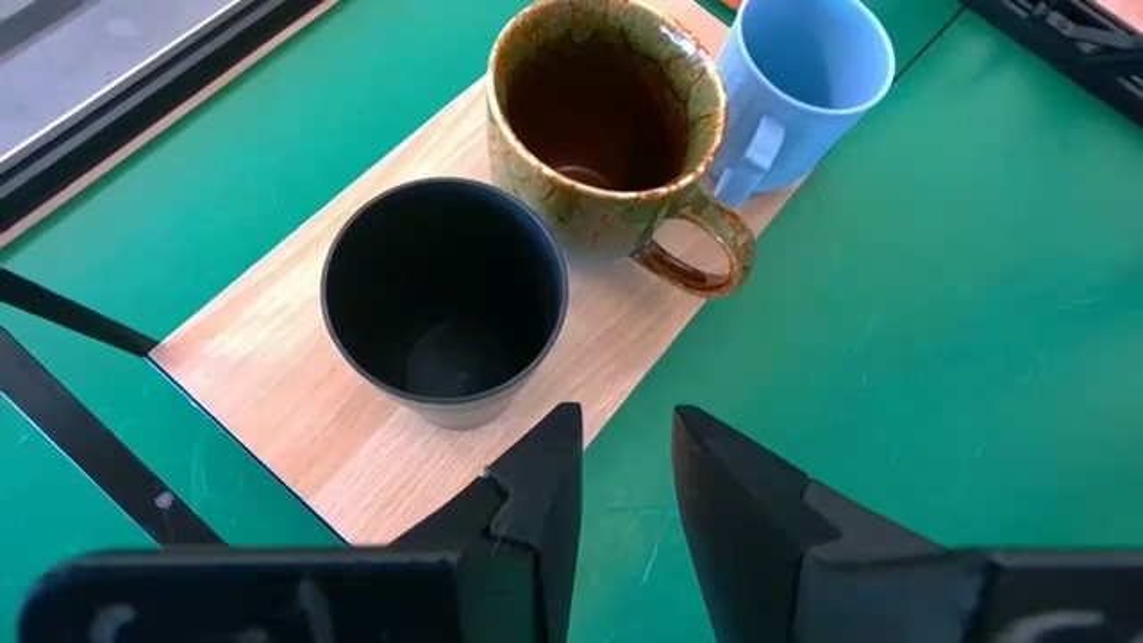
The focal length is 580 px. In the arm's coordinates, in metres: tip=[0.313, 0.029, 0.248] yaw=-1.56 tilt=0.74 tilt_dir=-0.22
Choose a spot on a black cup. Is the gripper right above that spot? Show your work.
Black cup: at (443, 293)
Spot straight below the gripper: (509, 511)
Offset right in the picture ~ -0.043 m
Offset up in the picture ~ 0.093 m
Picture right, in the arm's axes = (cos(yaw), sin(yaw)) = (cos(-1.56), sin(-1.56)) = (0.011, -1.000)
Picture up, in the arm's axes = (-sin(yaw), cos(yaw)) = (1.000, 0.011)
Move = offset right * picture right + offset up * picture up = -0.043 * (0.011, -1.000) + 0.093 * (1.000, 0.011) = (0.093, 0.044) m
Target = tip + move = (0.313, 0.029) + (0.093, 0.044) = (0.406, 0.073) m
Length of the move = sqrt(0.093**2 + 0.044**2) = 0.103 m
Lined up (within 0.02 m)? 0.103 >= 0.02, so no
